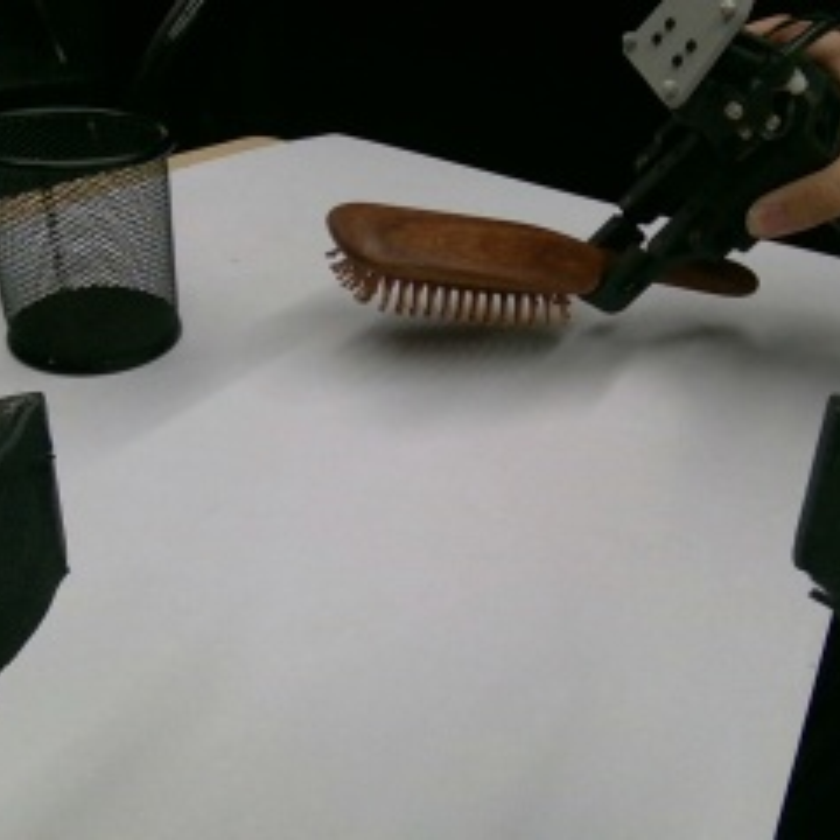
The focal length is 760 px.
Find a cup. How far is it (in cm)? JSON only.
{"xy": [68, 166], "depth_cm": 29.7}
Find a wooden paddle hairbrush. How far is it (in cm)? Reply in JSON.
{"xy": [477, 271], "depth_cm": 36.7}
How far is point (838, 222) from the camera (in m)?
0.386
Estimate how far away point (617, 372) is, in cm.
39.1
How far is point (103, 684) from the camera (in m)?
0.219
